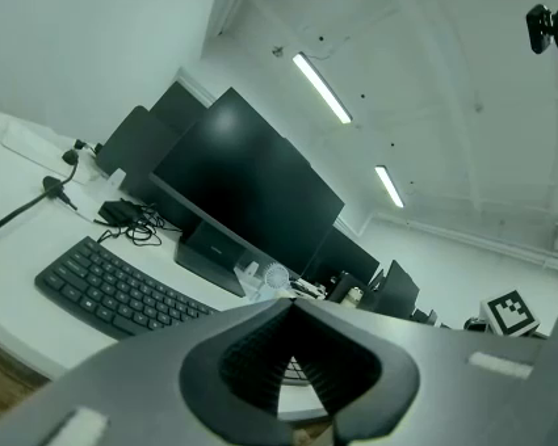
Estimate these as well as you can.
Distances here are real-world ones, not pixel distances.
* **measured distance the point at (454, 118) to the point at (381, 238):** 10.0 feet
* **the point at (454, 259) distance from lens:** 10.4 feet
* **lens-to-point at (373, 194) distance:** 15.1 feet
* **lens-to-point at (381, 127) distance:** 9.4 feet
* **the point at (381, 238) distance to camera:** 14.4 feet
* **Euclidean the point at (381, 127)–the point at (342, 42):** 5.0 feet
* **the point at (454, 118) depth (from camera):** 6.3 feet
